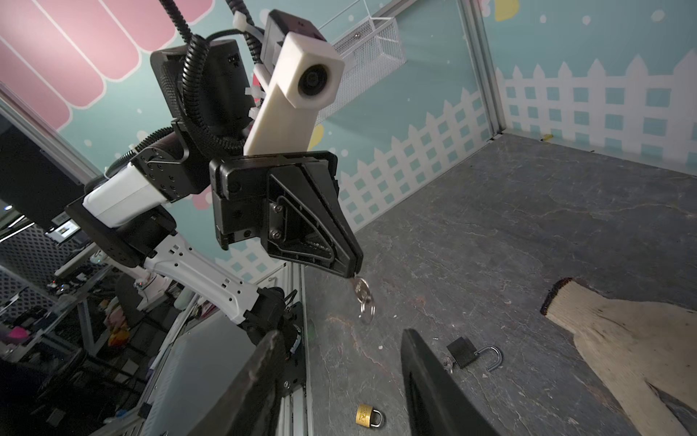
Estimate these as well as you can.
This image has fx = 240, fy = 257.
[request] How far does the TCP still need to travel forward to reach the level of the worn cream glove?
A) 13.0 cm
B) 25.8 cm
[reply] A
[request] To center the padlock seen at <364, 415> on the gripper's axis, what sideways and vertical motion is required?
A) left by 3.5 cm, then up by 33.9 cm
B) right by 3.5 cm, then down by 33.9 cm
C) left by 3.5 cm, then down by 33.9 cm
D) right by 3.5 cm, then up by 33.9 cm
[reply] B
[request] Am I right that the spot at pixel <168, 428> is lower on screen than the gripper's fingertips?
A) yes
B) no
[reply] A
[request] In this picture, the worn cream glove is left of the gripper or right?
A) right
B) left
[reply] A
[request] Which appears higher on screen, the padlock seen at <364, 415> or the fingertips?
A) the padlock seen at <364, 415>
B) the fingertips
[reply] B
